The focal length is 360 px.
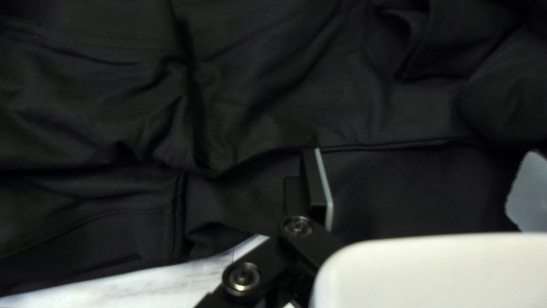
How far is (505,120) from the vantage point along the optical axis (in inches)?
7.34

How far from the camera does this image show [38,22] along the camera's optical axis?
0.658 ft

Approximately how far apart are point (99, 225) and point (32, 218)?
0.118ft

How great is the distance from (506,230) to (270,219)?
0.512ft

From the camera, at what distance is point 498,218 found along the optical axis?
0.239 m

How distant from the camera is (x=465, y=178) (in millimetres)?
235

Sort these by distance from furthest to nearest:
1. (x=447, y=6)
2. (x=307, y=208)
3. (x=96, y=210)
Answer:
1. (x=96, y=210)
2. (x=447, y=6)
3. (x=307, y=208)

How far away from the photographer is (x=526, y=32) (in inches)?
7.90

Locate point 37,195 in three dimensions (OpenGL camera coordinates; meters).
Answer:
(-0.139, -0.025, -0.211)

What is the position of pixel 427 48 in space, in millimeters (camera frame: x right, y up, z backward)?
(84, 58, -200)

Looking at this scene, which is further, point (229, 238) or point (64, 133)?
point (229, 238)

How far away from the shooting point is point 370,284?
0.068 metres

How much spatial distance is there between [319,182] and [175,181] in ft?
0.397

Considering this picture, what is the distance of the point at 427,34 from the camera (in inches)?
7.60

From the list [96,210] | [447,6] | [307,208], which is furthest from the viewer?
[96,210]

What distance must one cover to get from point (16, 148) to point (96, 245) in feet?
0.241

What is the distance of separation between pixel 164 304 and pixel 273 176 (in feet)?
0.383

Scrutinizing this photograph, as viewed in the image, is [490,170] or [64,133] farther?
[490,170]

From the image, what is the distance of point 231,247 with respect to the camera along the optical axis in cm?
23.3

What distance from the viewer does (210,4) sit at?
220 mm

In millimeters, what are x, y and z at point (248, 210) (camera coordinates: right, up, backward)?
(-15, -35, -221)

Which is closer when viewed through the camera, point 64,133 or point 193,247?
point 64,133
